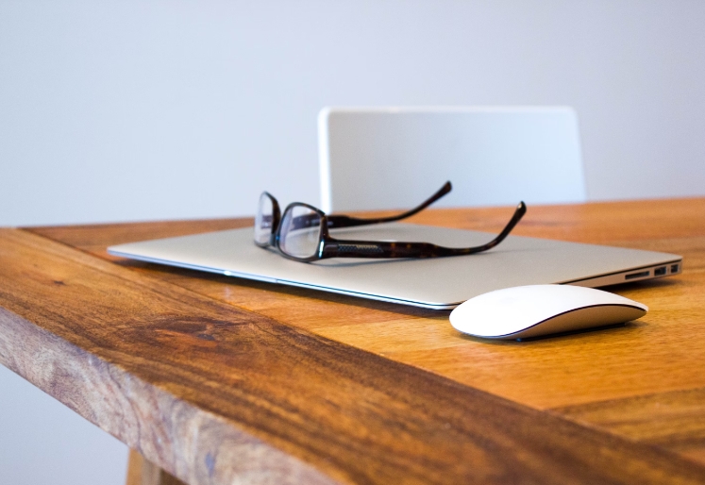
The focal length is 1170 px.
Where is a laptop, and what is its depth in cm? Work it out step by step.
Location: (410, 275)
Opposite edges: (108, 251), (679, 270)
Size in the image = √((679 − 108)² + (270 − 251)²) = 571 px
True size ≈ 33.0 cm
Depth = focal length × true size / size in the image = 1170 × 33.0 / 571 = 67.6 cm
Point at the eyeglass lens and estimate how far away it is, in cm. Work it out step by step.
Location: (300, 232)
Opposite edges: (297, 257), (302, 206)
Size in the image = √((302 − 297)² + (257 − 206)²) = 51 px
True size ≈ 3.1 cm
Depth = focal length × true size / size in the image = 1170 × 3.1 / 51 = 71.1 cm
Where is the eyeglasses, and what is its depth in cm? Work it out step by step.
Location: (321, 244)
Opposite edges: (255, 229), (504, 237)
Size in the image = √((504 − 255)² + (237 − 229)²) = 249 px
True size ≈ 15.1 cm
Depth = focal length × true size / size in the image = 1170 × 15.1 / 249 = 71.0 cm
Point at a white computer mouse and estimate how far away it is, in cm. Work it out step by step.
Location: (541, 311)
Opposite edges: (450, 317), (645, 306)
Size in the image = √((645 − 450)² + (317 − 306)²) = 195 px
True size ≈ 9.2 cm
Depth = focal length × true size / size in the image = 1170 × 9.2 / 195 = 55.2 cm
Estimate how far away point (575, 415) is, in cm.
46.2
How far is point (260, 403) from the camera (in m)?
0.470
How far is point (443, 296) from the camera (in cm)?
59.4
